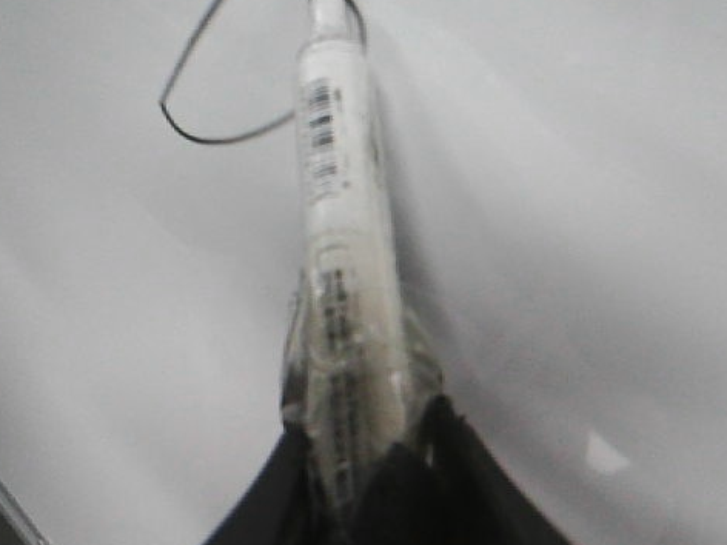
| the spot at pixel (x=385, y=331) depth | 122 mm |
| sensor-to-spot at pixel (x=130, y=393) distance | 260 mm |
| larger camera distance the spot at pixel (x=157, y=199) or the spot at pixel (x=550, y=254) | the spot at pixel (x=157, y=199) |
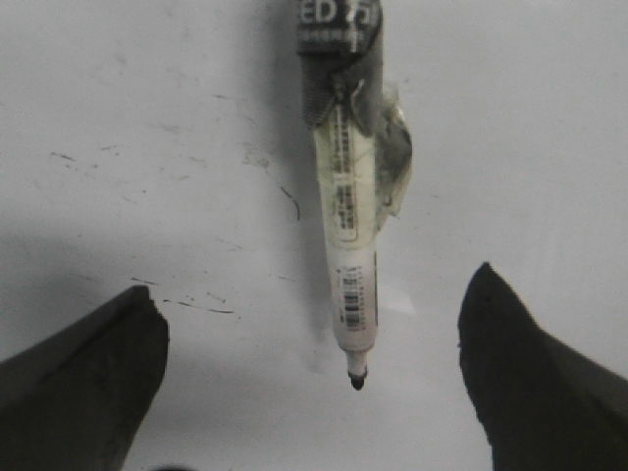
| the spot at pixel (x=24, y=335) depth | 186 mm |
| sensor-to-spot at pixel (x=540, y=215) distance | 157 mm |
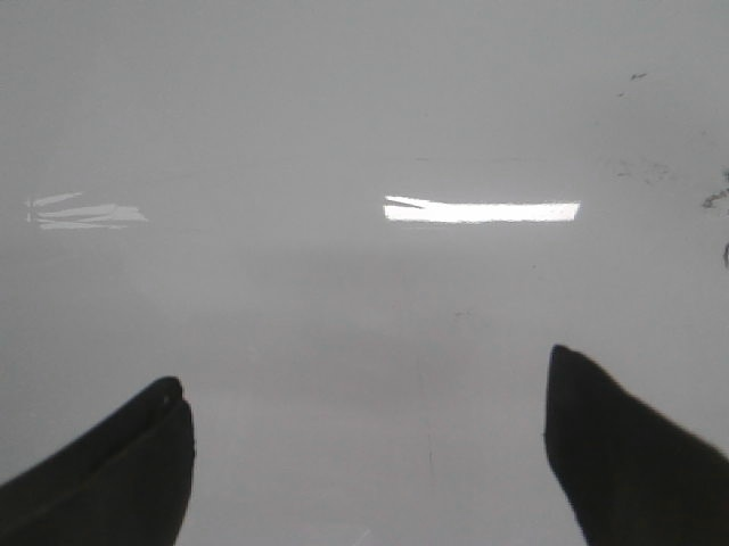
| the spot at pixel (x=277, y=56) depth | 377 mm |
| sensor-to-spot at pixel (x=320, y=154) distance | 374 mm |
